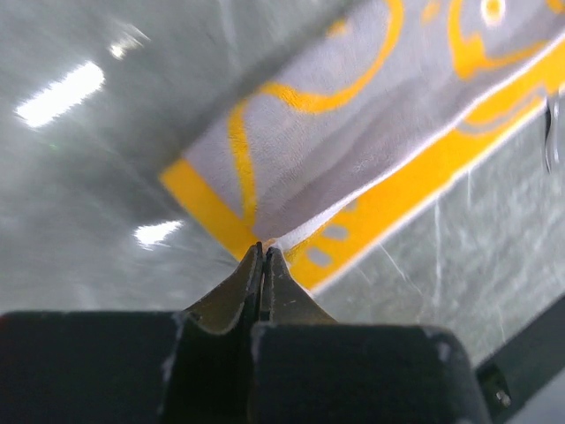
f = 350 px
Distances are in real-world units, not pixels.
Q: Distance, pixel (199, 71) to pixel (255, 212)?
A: I'd say 79 millimetres.
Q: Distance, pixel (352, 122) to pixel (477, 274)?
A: I'd say 189 millimetres.
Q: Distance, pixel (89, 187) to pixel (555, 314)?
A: I'd say 448 millimetres.
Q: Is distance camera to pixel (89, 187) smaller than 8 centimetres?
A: no
